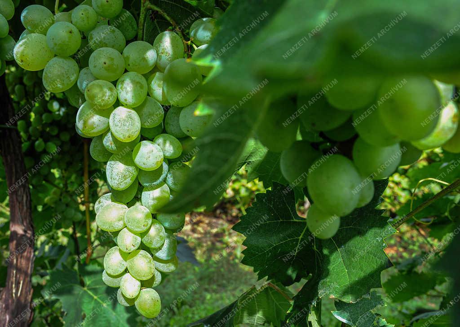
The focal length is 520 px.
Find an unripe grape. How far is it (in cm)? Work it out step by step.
Location: (333, 185)
Edge pixels: (326, 157), (343, 215)
Size in pixels = √((343 − 326)² + (215 − 157)²) = 60 px
Physical size ≈ 2.2 cm
Distance from the camera = focal length × physical size ÷ size in pixels = 520 × 2.2 ÷ 60 = 19.1 cm
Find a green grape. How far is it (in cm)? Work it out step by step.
Location: (409, 106)
Edge pixels: (407, 76), (412, 140)
Size in pixels = √((412 − 407)² + (140 − 76)²) = 64 px
Physical size ≈ 2.0 cm
Distance from the camera = focal length × physical size ÷ size in pixels = 520 × 2.0 ÷ 64 = 16.2 cm
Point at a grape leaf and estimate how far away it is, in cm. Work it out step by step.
Location: (357, 252)
Edge pixels: (338, 298), (385, 179)
Size in pixels = √((385 − 338)² + (298 − 179)²) = 128 px
Physical size ≈ 7.0 cm
Distance from the camera = focal length × physical size ÷ size in pixels = 520 × 7.0 ÷ 128 = 28.4 cm
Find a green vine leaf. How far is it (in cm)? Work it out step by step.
Location: (277, 237)
Edge pixels: (263, 194), (292, 283)
Size in pixels = √((292 − 263)² + (283 − 194)²) = 94 px
Physical size ≈ 5.6 cm
Distance from the camera = focal length × physical size ÷ size in pixels = 520 × 5.6 ÷ 94 = 31.0 cm
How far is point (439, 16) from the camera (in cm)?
13.9
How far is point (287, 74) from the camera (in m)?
0.137
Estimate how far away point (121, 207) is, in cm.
28.5
